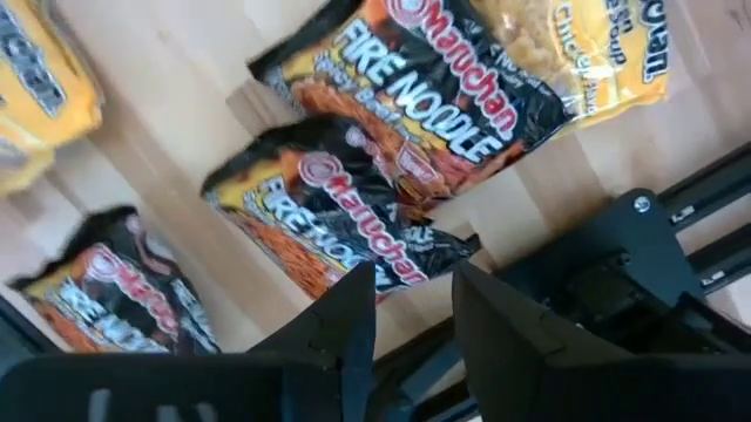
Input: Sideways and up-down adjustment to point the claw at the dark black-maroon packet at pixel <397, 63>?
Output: 0.002 m left / 0.060 m up
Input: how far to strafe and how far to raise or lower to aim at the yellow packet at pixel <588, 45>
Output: 0.100 m right / 0.070 m up
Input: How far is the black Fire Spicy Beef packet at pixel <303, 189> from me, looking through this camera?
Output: 0.198 m
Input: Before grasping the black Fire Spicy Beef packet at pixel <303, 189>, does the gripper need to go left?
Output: yes
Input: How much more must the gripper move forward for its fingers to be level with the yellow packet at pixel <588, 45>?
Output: 0.122 m
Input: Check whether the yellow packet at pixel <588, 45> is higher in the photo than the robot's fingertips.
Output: yes
